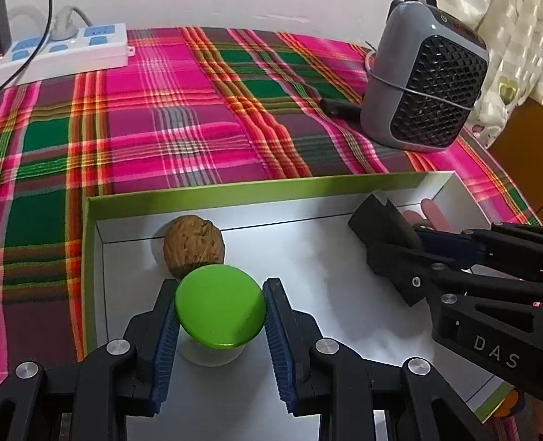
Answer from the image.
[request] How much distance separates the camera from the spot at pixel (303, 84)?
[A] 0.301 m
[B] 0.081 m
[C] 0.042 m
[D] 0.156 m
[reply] A
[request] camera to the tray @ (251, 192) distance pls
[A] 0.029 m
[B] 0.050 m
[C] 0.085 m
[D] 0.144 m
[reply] D
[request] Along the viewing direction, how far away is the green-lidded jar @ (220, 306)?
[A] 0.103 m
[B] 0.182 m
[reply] A
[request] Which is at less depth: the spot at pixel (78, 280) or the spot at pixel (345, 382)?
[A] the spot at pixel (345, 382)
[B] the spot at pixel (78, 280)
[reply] A
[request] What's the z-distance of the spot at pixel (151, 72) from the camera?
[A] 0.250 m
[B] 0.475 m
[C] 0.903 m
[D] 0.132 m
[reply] A
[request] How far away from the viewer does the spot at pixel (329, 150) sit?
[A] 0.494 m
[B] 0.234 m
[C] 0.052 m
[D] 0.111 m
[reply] B
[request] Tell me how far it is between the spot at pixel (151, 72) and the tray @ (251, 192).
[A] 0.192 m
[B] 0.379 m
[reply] A
